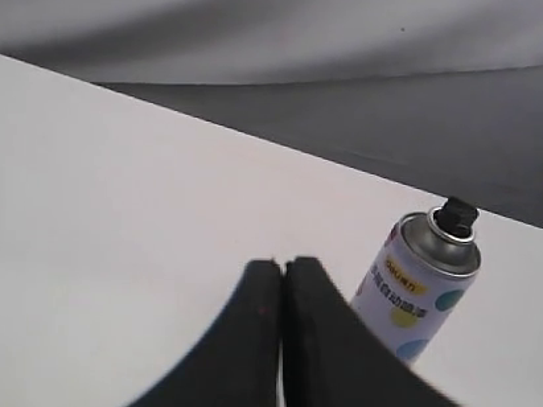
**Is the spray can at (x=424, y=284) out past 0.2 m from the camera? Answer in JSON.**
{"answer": true}

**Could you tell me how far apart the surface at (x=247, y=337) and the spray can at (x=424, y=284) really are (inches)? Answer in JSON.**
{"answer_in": 12.8}

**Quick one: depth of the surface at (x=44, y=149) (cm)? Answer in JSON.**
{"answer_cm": 56.7}

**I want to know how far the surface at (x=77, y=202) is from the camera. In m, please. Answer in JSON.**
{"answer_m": 0.533}

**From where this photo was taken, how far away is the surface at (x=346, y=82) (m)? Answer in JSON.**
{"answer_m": 0.920}

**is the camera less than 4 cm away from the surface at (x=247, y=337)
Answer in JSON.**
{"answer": false}

